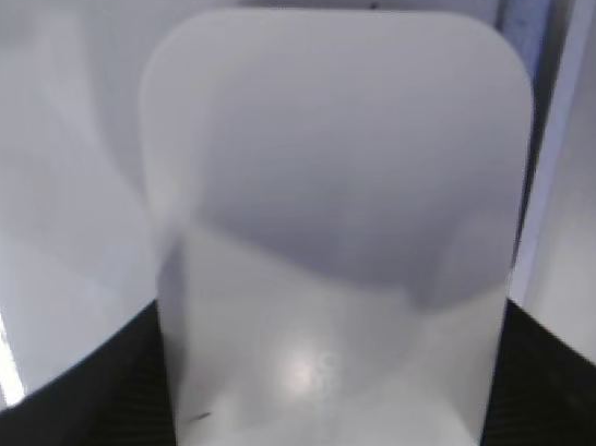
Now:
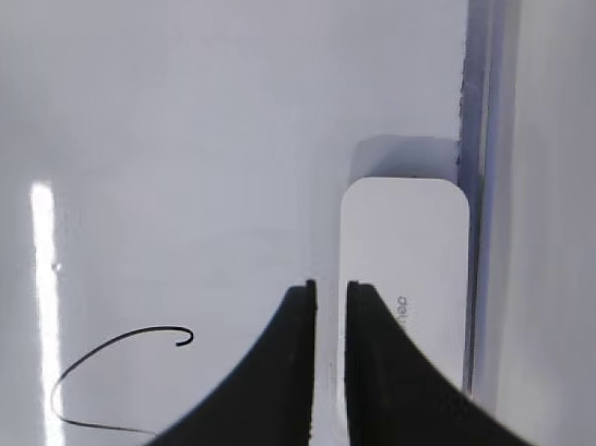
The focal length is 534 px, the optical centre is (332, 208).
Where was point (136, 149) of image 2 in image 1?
out of view
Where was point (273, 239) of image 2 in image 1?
[44, 168]
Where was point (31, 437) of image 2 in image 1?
out of view
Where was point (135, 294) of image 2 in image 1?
out of view
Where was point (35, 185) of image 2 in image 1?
out of view
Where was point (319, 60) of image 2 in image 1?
out of view
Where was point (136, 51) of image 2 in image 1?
out of view
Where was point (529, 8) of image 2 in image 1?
out of view
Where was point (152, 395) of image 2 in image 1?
out of view
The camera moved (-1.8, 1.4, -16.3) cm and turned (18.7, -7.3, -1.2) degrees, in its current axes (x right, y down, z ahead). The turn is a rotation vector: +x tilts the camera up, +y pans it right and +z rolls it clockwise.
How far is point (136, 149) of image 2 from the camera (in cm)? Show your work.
In image 1: out of view, so can't triangulate
Estimated depth ≈ 28.5 cm
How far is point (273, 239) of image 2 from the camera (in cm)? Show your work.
In image 1: (44, 168)
Lens distortion: small
Without the rotation = (44, 168) rotated by (-18.7, 7.3, 1.2) degrees = (120, 337)
Parallax in x = 120 − 273 = -153 px
Pixels from centre = 120 − 332 = -212 px
Depth = (focal length × move right − pixels from centre × move ahead) ÷ parallax = (534 × (-1.8) − (-212) × (-16.3)) ÷ (-153) = (-961.2 − 3455.6) ÷ (-153) = -4416.8 ÷ (-153) = 28.9 cm
